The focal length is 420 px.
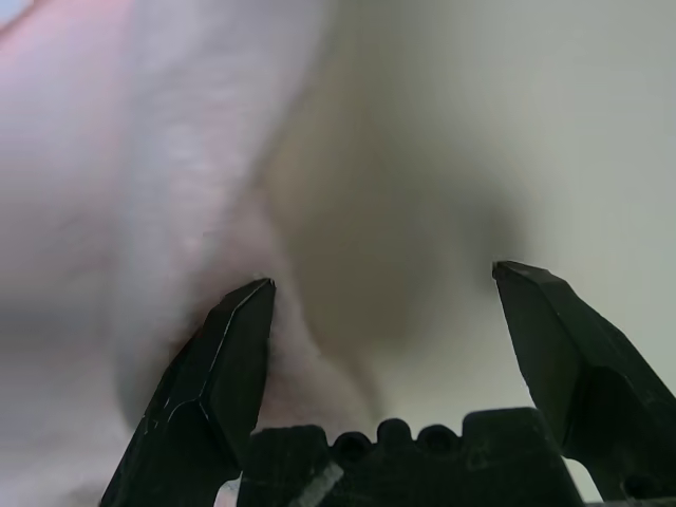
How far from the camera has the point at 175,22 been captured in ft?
0.37

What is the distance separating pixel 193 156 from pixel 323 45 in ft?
0.16

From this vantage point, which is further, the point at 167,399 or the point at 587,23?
the point at 587,23

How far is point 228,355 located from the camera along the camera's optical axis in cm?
9.0

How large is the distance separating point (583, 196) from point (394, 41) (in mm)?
75

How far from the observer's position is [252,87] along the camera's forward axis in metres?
0.12

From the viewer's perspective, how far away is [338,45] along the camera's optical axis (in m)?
0.12

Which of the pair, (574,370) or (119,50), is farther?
(119,50)

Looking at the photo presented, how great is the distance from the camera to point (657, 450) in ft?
0.21

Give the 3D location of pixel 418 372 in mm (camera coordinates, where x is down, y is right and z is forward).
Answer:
(39, 29, 138)

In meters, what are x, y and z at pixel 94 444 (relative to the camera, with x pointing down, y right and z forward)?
(0.061, -0.076, 0.131)

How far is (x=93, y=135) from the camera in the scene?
0.391 ft

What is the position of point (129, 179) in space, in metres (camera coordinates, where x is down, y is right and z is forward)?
(-0.022, -0.060, 0.123)

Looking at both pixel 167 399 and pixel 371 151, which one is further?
pixel 371 151

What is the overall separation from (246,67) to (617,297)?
0.13m

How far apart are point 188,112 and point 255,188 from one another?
0.093 ft

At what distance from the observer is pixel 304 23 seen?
118 millimetres

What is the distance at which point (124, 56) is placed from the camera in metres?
0.11

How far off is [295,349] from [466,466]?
80 millimetres

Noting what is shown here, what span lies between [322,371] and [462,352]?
46 mm

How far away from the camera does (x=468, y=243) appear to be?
13.2 centimetres
